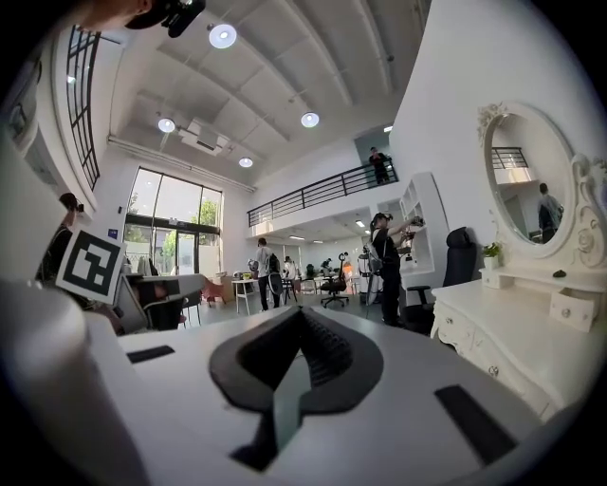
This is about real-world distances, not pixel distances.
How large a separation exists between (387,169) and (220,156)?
5848mm

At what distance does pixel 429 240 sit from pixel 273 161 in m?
5.755

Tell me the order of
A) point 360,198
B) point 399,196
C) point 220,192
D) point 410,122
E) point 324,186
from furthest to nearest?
1. point 220,192
2. point 324,186
3. point 360,198
4. point 399,196
5. point 410,122

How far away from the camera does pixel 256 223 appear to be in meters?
5.895

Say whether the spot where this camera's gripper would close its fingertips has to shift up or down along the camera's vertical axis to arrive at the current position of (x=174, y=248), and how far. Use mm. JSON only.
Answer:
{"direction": "down", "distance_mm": 287}

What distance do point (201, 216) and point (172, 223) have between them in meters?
1.089

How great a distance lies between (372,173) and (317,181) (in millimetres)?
1687

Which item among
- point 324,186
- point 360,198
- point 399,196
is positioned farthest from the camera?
point 324,186

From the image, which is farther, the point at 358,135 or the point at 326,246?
the point at 326,246

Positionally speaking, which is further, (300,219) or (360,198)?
(300,219)

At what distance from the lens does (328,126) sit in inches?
163.30

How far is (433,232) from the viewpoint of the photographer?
122.1cm

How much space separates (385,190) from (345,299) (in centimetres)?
285.4

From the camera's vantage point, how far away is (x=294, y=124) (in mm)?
4149

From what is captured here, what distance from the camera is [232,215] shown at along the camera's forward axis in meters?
5.498

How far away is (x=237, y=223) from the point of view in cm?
565.5

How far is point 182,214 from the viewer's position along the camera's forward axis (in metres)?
4.018

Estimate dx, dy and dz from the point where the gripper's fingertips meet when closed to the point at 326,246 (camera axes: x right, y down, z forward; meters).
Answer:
(1.079, 0.322, 6.176)

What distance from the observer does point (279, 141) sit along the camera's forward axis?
4.801m

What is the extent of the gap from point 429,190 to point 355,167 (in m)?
2.950

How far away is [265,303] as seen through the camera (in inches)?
104.70

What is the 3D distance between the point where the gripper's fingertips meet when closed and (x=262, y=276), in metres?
2.750

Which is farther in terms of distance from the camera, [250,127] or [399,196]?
[250,127]

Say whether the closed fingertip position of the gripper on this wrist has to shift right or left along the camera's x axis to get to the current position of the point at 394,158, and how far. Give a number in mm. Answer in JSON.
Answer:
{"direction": "right", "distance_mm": 2215}

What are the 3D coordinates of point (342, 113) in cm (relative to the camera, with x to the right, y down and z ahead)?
(136.0, -418.5, 386.0)

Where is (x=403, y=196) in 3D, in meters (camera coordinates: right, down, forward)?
(1.530, -0.618, 1.876)

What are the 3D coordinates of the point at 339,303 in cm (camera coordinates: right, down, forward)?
(81.2, 145.3, 298.1)
